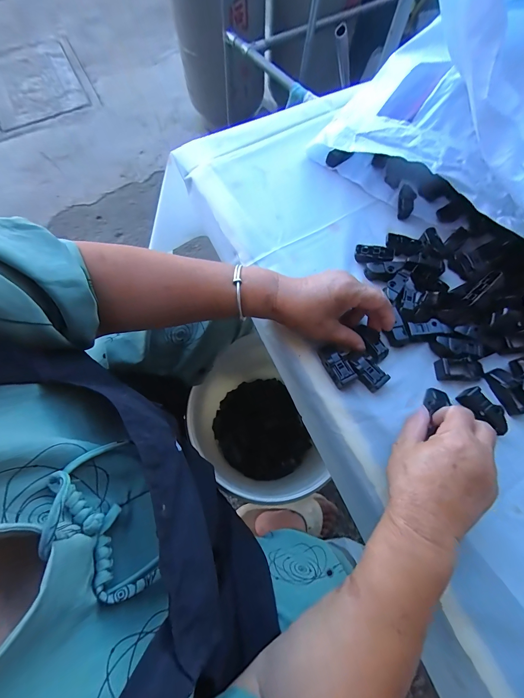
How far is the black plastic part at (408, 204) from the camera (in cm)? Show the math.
Endpoints: (409, 185), (401, 220)
Actual size ≈ 5.0 cm
Size in pixels = √((409 − 401)² + (220 − 185)²) = 36 px
Focal length ≈ 290 px
Depth = focal length × actual size ÷ size in pixels = 290 × 5.0 ÷ 36 = 40.3 cm
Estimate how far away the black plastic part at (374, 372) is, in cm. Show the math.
Endpoints: (357, 360), (382, 386)
Actual size ≈ 4.0 cm
Size in pixels = √((382 − 357)² + (386 − 360)²) = 36 px
Depth = focal length × actual size ÷ size in pixels = 290 × 4.0 ÷ 36 = 32.2 cm
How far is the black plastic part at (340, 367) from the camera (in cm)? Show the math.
Endpoints: (322, 349), (343, 388)
Actual size ≈ 4.9 cm
Size in pixels = √((343 − 322)² + (388 − 349)²) = 44 px
Depth = focal length × actual size ÷ size in pixels = 290 × 4.9 ÷ 44 = 32.3 cm
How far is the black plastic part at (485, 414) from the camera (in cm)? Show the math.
Endpoints: (461, 392), (507, 432)
Actual size ≈ 6.2 cm
Size in pixels = √((507 − 461)² + (432 − 392)²) = 61 px
Depth = focal length × actual size ÷ size in pixels = 290 × 6.2 ÷ 61 = 29.5 cm
